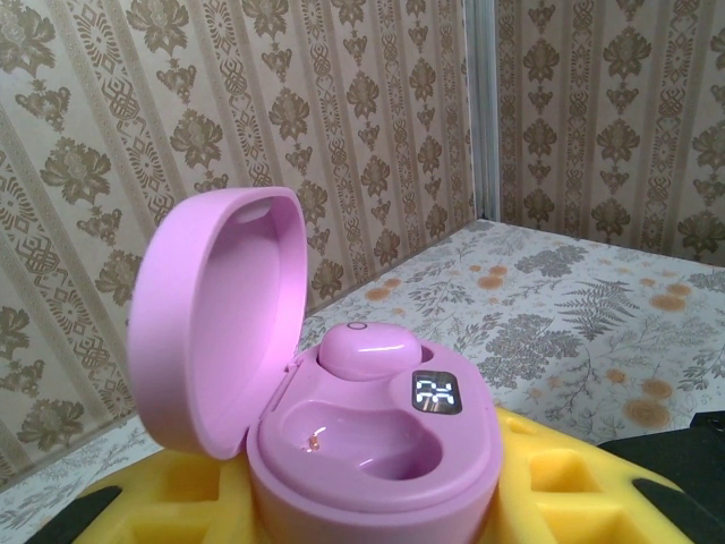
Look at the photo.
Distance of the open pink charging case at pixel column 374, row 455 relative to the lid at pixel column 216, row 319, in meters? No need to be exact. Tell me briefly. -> Roughly 0.03 m.
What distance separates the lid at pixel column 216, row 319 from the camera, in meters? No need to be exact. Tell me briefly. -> The camera is 0.08 m from the lid at pixel column 216, row 319.
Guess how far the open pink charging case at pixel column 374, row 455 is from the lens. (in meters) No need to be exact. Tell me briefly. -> Depth: 0.07 m.
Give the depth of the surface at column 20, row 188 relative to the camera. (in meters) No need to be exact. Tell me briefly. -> Close to 0.46 m.
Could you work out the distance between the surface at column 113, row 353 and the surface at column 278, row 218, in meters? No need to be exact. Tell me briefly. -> My estimate is 0.57 m.
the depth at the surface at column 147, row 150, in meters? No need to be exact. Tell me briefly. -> Maybe 0.53 m.
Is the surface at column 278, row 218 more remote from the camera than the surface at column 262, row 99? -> No
